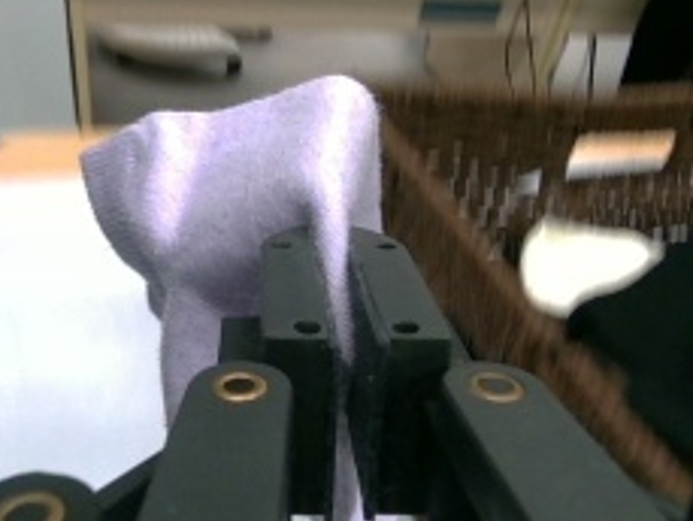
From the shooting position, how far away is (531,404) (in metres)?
0.071

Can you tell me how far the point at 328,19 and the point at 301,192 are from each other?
4.954ft

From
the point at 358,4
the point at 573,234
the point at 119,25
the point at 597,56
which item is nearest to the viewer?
the point at 573,234

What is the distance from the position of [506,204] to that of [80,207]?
259mm

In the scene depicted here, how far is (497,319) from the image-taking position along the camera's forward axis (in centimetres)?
21.3

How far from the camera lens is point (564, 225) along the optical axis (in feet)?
1.358

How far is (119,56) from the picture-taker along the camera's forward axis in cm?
196.7

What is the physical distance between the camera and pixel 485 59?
6.263ft

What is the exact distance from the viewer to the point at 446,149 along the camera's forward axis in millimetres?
356

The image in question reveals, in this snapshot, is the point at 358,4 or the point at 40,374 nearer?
the point at 40,374

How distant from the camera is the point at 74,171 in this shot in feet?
1.409

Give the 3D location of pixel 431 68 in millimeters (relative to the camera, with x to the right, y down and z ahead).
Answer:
(272, -637, 2215)

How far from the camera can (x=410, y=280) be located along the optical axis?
0.304 ft

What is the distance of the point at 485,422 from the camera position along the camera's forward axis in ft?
0.222

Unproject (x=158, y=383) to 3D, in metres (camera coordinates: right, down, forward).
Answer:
(-0.090, 0.059, 0.306)

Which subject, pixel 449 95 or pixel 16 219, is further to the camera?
pixel 16 219

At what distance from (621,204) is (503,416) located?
392mm

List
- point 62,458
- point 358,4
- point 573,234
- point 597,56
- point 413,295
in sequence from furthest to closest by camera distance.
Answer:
point 597,56, point 358,4, point 573,234, point 62,458, point 413,295

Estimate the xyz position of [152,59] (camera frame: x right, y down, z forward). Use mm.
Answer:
(-578, -601, 1889)

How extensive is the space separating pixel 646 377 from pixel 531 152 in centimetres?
12.9

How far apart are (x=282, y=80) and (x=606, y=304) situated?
1780 mm

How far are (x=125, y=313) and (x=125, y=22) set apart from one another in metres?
1.223

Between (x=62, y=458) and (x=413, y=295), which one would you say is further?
(x=62, y=458)
